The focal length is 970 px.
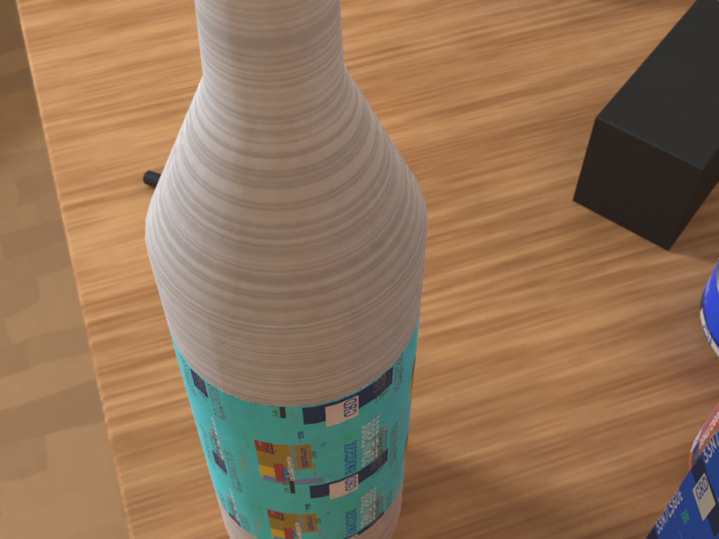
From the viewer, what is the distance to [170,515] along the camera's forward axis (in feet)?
1.334

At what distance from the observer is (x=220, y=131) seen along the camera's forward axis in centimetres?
21.6

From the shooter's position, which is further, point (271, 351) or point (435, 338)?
point (435, 338)

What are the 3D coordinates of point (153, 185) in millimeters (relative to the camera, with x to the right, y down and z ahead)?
(-108, -44, 510)

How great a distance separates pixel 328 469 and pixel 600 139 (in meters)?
0.241

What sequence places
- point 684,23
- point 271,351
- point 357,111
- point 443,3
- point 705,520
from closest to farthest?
point 357,111
point 271,351
point 705,520
point 684,23
point 443,3

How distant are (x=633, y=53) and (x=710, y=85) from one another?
113 millimetres

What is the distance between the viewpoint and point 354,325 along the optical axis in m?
0.244

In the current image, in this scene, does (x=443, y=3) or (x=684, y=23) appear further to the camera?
(x=443, y=3)

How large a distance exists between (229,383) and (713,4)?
370mm

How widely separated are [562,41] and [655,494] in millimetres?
289

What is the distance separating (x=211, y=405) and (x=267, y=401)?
2.6cm

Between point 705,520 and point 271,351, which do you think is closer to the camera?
point 271,351

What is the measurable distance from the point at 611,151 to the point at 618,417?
12.8cm

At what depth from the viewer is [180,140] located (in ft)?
0.767

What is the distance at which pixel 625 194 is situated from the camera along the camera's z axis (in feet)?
1.579

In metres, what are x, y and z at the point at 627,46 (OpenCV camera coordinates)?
(0.160, -0.134, 0.582)

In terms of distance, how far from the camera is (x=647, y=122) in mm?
457

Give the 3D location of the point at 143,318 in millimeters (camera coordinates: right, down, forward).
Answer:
(-103, 24, 465)

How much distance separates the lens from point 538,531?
0.403m

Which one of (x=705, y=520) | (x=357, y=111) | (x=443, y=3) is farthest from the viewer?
(x=443, y=3)

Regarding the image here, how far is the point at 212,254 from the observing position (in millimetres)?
232

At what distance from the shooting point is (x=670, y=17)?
1.960 feet
